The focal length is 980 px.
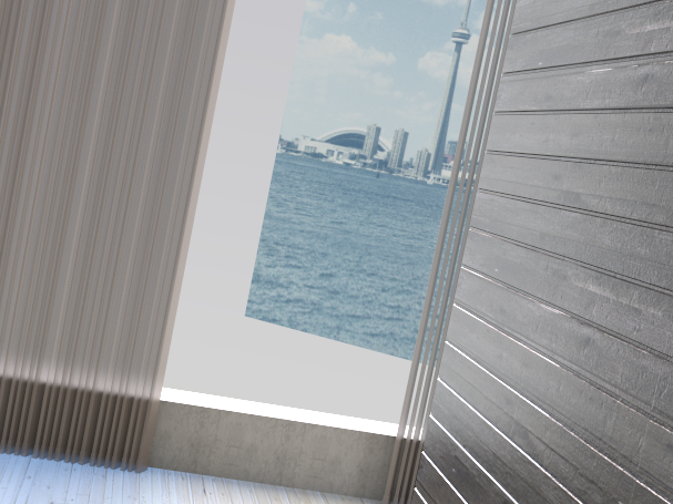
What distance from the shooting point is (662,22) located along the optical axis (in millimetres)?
2263

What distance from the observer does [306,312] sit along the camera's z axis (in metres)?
34.5

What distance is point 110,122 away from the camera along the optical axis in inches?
135

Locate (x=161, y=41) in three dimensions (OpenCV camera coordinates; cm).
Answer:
(-62, -75, 343)

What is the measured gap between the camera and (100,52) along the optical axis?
340 centimetres

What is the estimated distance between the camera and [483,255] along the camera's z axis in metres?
3.08

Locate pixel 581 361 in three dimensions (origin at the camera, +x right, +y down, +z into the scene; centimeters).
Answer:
(57, 26, 236)

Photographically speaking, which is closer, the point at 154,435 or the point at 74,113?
the point at 74,113

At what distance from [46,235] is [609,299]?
201 centimetres

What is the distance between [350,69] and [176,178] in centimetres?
3091

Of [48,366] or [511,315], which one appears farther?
[48,366]

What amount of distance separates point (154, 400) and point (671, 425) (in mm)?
2100

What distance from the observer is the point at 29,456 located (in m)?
3.53

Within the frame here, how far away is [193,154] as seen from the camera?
3.52 metres

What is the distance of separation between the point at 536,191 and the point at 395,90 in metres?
31.0

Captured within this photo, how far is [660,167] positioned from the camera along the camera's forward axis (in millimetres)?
2179

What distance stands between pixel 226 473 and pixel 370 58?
101ft

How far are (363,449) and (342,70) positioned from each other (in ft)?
101

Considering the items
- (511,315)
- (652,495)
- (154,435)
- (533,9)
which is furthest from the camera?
(154,435)

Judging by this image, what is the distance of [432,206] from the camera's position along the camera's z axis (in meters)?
33.0

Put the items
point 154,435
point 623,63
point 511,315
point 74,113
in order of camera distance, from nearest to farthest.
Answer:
point 623,63 → point 511,315 → point 74,113 → point 154,435

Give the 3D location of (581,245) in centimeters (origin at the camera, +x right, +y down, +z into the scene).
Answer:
(60, -2, 246)

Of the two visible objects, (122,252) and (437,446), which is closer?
(437,446)
